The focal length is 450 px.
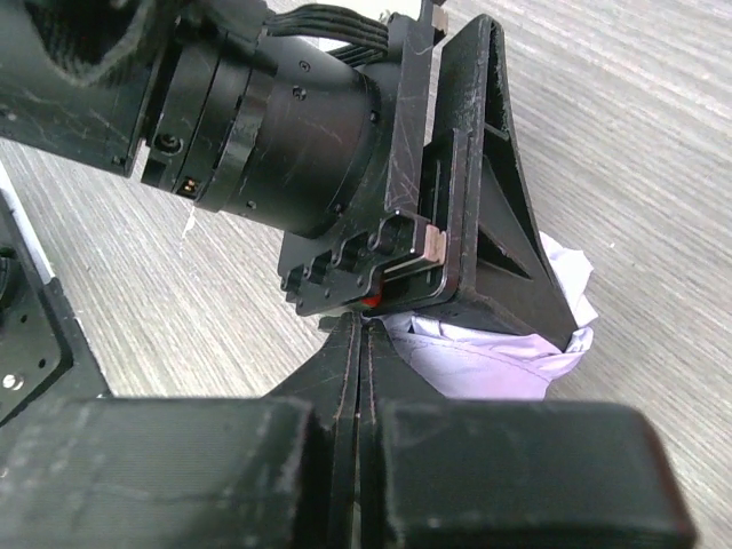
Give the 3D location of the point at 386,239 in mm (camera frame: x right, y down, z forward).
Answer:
(5, -9, 112)

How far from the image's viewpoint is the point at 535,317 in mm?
149

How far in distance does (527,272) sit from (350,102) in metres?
0.081

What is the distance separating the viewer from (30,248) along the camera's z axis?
1.094 ft

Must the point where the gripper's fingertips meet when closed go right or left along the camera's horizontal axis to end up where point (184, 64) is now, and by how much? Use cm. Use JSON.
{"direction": "left", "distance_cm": 4.0}

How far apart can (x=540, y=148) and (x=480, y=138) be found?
4.53 inches

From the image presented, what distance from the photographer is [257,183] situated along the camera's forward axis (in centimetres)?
12.2

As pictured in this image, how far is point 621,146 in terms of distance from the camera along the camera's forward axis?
0.699 ft

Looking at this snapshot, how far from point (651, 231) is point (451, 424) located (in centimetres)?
20.6

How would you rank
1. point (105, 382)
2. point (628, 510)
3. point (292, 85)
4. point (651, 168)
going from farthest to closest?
point (105, 382) → point (651, 168) → point (292, 85) → point (628, 510)

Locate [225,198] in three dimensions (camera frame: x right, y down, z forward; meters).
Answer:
(-0.039, -0.021, 0.124)

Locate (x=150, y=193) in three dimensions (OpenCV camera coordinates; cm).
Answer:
(-15.1, -5.6, 30.9)

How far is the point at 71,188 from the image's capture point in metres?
0.340

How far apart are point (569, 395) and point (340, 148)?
0.142 metres

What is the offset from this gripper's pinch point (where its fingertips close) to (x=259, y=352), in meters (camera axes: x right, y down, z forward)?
(-0.056, 0.025, 0.094)

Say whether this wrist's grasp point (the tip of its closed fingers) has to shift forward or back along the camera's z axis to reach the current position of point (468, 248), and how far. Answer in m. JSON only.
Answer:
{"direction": "back", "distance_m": 0.032}

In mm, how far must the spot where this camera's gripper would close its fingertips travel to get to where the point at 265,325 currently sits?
112

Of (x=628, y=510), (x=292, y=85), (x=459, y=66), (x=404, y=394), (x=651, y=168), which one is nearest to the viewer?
(x=628, y=510)

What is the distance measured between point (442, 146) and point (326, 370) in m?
0.071

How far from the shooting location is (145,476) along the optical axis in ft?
0.101

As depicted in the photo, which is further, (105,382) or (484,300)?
(105,382)

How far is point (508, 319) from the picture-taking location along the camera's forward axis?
13.5 centimetres

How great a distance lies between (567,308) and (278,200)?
0.108m

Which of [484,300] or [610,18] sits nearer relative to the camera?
[484,300]

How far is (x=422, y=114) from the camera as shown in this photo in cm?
12.4

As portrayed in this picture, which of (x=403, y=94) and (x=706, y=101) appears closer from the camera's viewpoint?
(x=403, y=94)

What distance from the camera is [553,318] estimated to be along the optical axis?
0.155 metres
